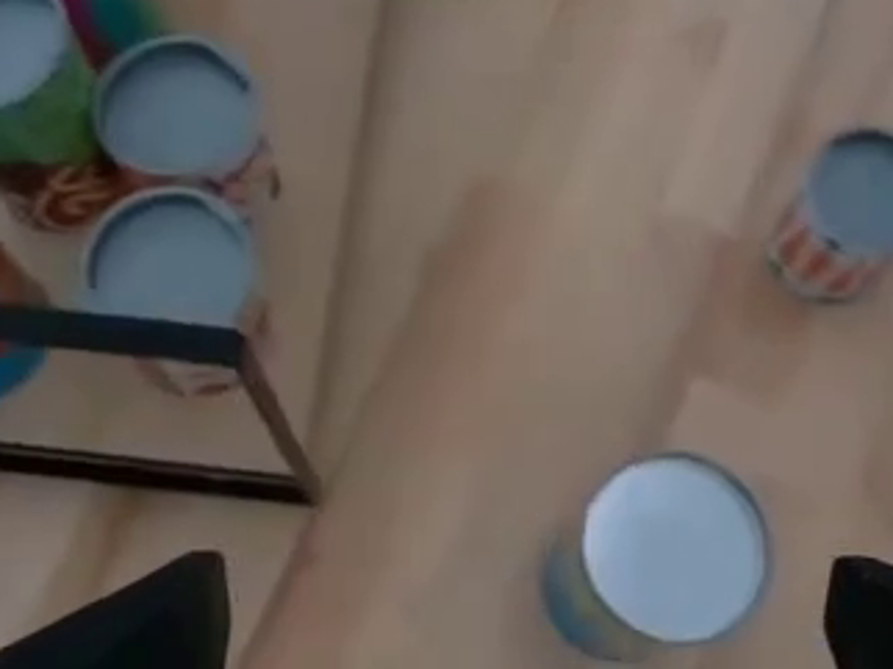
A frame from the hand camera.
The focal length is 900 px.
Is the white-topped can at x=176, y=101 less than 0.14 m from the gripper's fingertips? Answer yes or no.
no
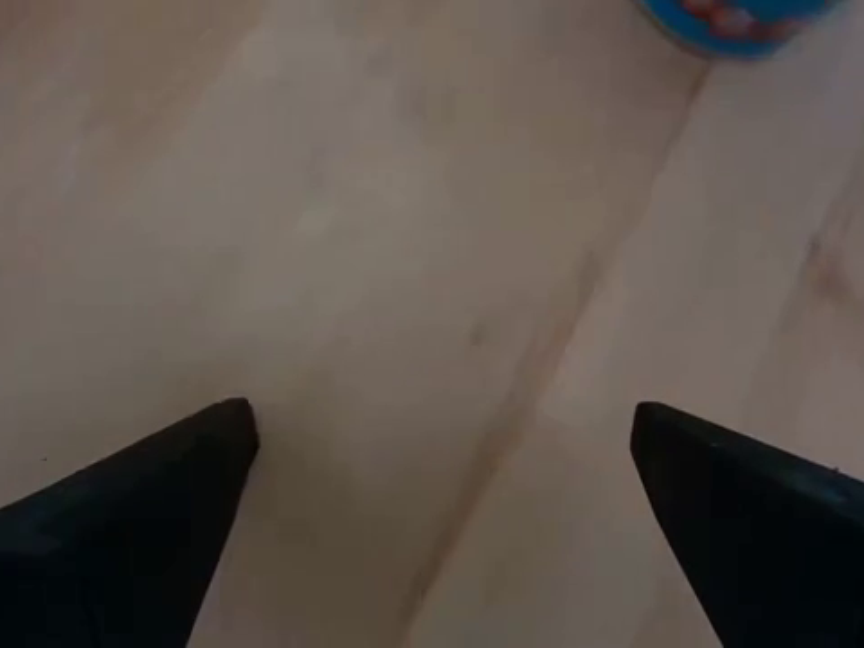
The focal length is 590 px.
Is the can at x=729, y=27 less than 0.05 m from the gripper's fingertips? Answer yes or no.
no
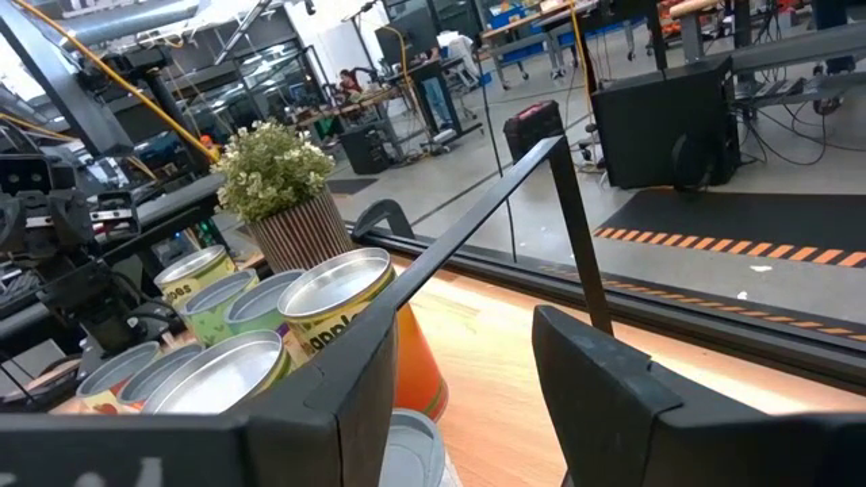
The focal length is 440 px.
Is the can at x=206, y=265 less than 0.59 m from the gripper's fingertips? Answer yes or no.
yes
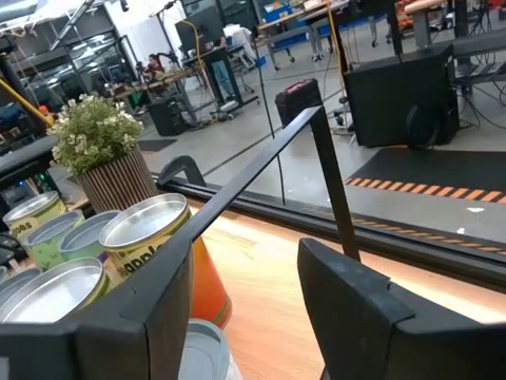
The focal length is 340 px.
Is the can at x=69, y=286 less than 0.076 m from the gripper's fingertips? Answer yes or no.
no
